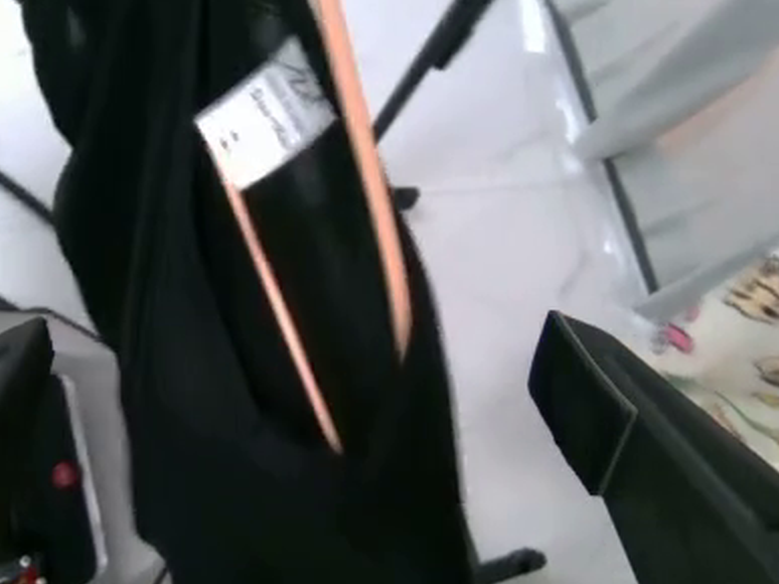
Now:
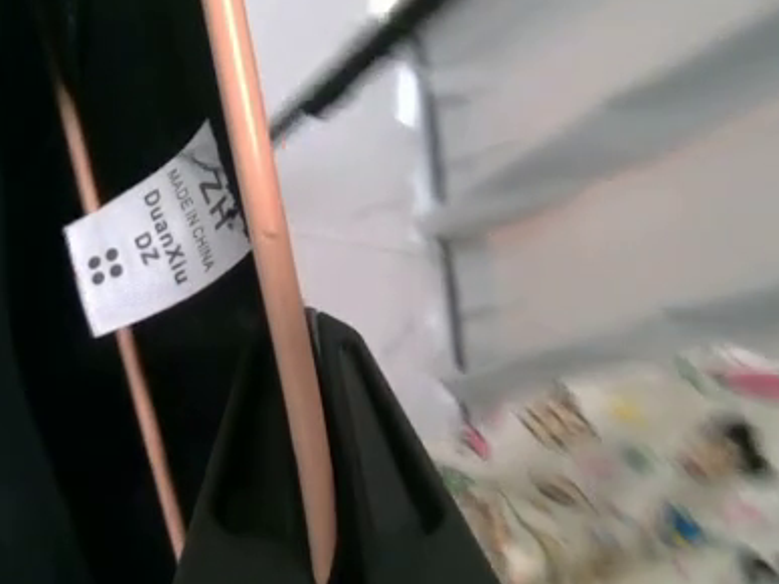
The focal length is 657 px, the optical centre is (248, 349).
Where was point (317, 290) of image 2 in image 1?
[470, 246]
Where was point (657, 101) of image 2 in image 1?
out of view
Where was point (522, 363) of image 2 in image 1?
[727, 269]
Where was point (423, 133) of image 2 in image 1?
[559, 55]
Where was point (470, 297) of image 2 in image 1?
[647, 212]
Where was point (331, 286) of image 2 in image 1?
[486, 240]
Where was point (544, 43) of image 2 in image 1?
out of view
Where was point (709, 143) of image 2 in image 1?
out of view
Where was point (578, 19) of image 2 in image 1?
out of view
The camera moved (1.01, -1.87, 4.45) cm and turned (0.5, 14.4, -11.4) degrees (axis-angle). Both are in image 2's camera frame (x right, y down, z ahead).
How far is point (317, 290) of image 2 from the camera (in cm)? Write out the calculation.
In image 1: (470, 246)
Lens distortion: small
With the camera's turn undone = (470, 246) rotated by (-0.5, -14.4, 11.4) degrees = (312, 285)
Disparity in x = 312 - 317 = -5 px, too small to triangulate
Depth by eye ≈ 138.4 cm
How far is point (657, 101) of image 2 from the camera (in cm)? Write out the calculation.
In image 1: out of view, so can't triangulate
Depth by eye ≈ 116.0 cm
